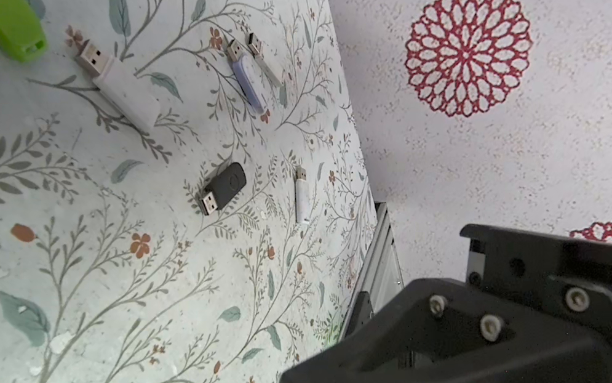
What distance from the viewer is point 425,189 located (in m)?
0.73

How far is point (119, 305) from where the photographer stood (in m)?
0.22

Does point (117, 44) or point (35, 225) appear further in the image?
point (117, 44)

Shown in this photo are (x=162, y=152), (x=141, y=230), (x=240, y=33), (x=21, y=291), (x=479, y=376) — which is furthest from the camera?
(x=240, y=33)

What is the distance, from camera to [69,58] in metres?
0.21

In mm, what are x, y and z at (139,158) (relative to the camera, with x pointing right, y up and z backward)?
(-96, 17, -244)

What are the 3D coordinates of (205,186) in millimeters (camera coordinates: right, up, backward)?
(-71, 2, -294)

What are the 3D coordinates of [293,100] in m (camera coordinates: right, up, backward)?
(-0.013, 0.089, -0.446)

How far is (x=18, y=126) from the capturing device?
0.18 meters

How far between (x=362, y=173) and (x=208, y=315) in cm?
41.3

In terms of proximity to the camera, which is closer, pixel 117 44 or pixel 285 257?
pixel 117 44

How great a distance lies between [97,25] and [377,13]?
484 mm

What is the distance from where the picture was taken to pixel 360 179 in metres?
0.63

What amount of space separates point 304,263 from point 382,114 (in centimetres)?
35.4

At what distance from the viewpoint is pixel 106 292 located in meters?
0.21

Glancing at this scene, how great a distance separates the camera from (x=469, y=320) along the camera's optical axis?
0.12m

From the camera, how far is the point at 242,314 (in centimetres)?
31.4

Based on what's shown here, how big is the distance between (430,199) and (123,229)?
601mm

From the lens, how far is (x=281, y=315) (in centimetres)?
36.9

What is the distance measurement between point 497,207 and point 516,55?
0.774 feet

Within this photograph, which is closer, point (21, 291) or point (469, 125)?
point (21, 291)

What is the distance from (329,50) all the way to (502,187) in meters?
0.36

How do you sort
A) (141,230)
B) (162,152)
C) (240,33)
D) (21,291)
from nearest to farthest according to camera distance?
(21,291)
(141,230)
(162,152)
(240,33)
